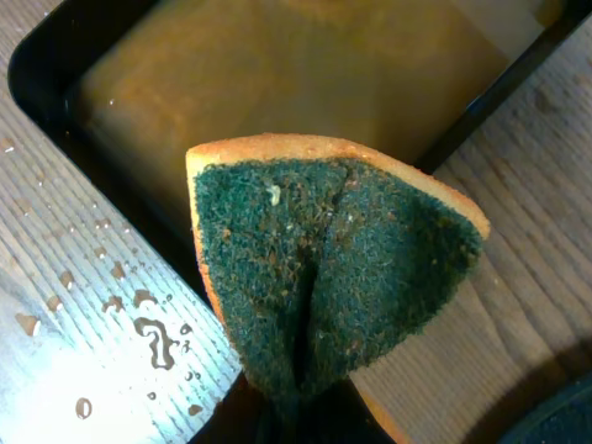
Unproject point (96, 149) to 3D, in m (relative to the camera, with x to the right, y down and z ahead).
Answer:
(-0.113, -0.041, 0.225)

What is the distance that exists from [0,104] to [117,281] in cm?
12.8

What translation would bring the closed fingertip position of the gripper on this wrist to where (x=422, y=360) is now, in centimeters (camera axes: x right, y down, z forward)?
(7.2, 4.3, 12.7)

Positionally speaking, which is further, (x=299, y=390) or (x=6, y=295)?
(x=6, y=295)

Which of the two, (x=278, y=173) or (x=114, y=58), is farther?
(x=114, y=58)

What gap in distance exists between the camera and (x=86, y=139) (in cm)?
22.5

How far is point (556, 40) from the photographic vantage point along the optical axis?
0.203 metres

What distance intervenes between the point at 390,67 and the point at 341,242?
0.618ft

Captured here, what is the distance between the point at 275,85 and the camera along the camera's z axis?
0.228 m

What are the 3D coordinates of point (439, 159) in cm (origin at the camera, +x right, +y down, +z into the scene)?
(7.4, -3.2, 20.7)

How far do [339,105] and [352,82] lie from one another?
0.015 meters

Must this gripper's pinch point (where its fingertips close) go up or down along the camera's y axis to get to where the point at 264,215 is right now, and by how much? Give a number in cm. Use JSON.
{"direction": "up", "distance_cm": 3.5}

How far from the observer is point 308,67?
0.749 ft

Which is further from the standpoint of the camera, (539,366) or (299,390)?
(539,366)

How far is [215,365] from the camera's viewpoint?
0.223m

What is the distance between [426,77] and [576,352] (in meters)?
0.175

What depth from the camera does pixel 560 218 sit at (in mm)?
225

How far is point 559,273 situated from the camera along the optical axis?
224mm

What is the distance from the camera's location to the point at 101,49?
0.739 feet

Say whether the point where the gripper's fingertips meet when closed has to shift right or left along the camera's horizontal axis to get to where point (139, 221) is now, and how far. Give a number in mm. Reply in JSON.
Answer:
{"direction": "left", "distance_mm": 82}

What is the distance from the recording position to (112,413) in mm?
223

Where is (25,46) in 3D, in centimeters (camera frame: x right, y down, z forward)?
(-13.0, -8.5, 19.0)

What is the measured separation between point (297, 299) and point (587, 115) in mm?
242

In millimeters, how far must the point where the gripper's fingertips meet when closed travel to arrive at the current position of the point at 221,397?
148

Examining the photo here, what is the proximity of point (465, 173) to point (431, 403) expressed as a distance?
13.0cm
